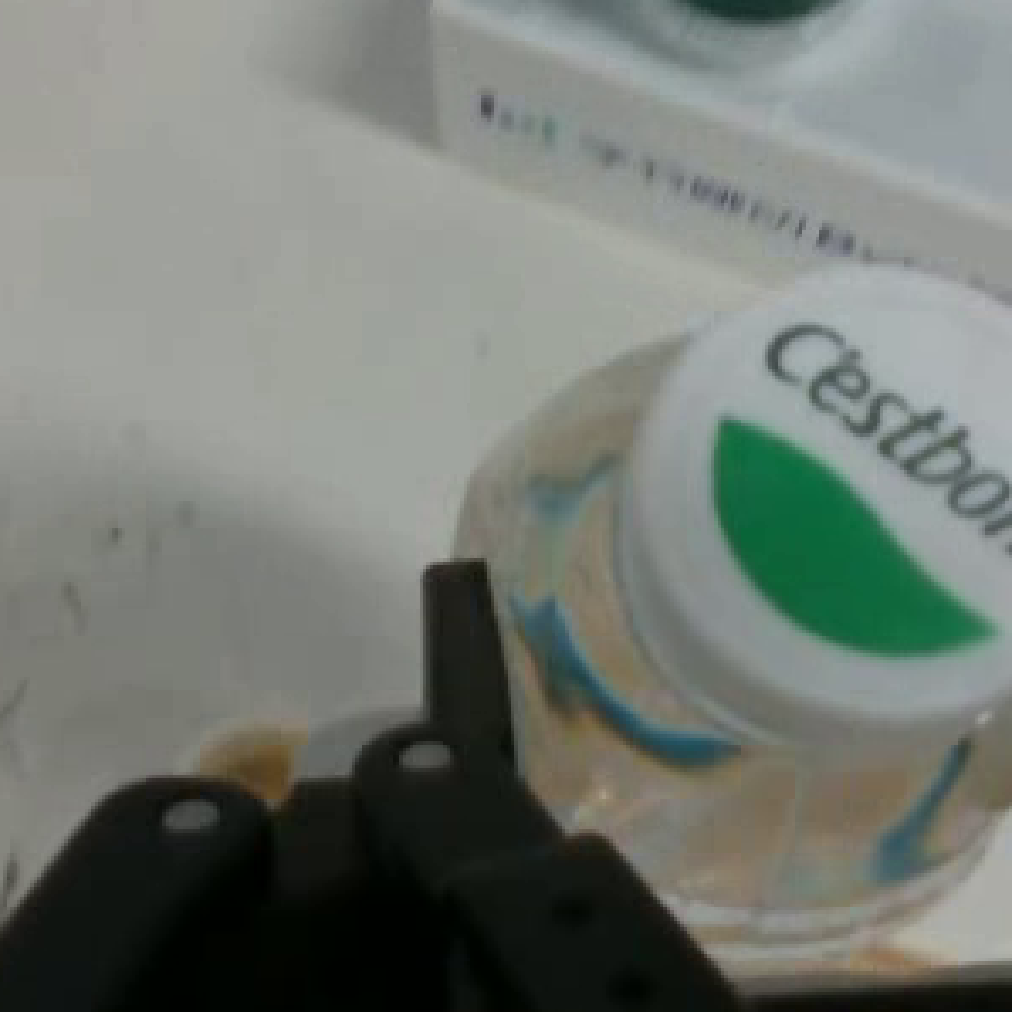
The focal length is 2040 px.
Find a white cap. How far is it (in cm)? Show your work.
Location: (871, 489)
Edges: (864, 269), (864, 746)
Size in the image = 746 - 269 = 477 px
Physical size ≈ 3.7 cm
Distance = focal length × physical size / size in the image = 2040 × 3.7 / 477 = 15.8 cm
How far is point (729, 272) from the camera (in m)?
0.456
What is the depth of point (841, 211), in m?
0.403
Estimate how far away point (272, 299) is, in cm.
45.8
